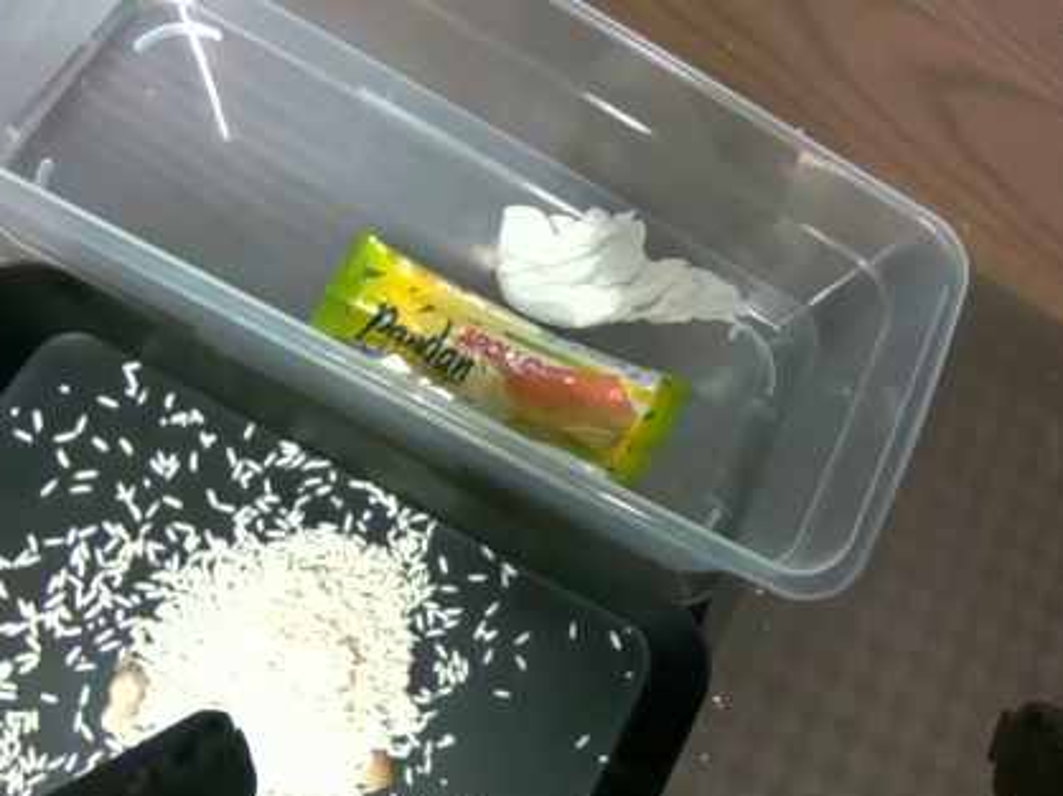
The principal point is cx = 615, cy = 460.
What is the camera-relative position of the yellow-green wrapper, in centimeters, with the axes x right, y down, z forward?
(-0.8, -2.0, 31.0)
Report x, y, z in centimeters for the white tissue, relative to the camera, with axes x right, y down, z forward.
(-1.5, -6.6, 30.4)
